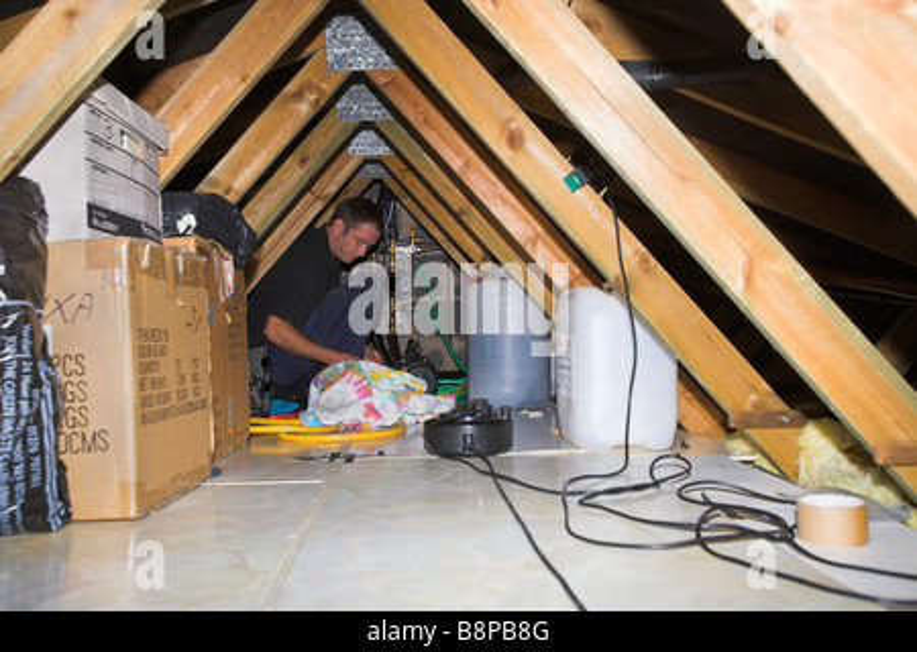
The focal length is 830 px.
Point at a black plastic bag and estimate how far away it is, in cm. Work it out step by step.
Pixel: (208, 223)
Endpoints: (164, 200), (255, 243)
Apparent size = sqrt((255 - 164)**2 + (243 - 200)**2) = 101 px
True size ~ 24.1 cm
Depth = focal length * true size / apparent size = 830 * 24.1 / 101 = 198.0 cm
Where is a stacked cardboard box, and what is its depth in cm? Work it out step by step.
Pixel: (102, 170)
Endpoints: (90, 237), (117, 90)
Apparent size = sqrt((117 - 90)**2 + (237 - 90)**2) = 149 px
True size ~ 28.1 cm
Depth = focal length * true size / apparent size = 830 * 28.1 / 149 = 156.5 cm
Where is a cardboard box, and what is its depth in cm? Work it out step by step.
Pixel: (129, 373)
Endpoints: (121, 239), (137, 516)
Apparent size = sqrt((137 - 121)**2 + (516 - 239)**2) = 277 px
True size ~ 49.3 cm
Depth = focal length * true size / apparent size = 830 * 49.3 / 277 = 147.7 cm
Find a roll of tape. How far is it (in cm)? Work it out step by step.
Pixel: (832, 520)
Endpoints: (797, 514), (869, 526)
Apparent size = sqrt((869 - 797)**2 + (526 - 514)**2) = 73 px
True size ~ 11.5 cm
Depth = focal length * true size / apparent size = 830 * 11.5 / 73 = 130.8 cm
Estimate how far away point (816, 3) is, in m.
1.093
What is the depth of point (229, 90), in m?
2.052
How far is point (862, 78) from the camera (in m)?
1.092
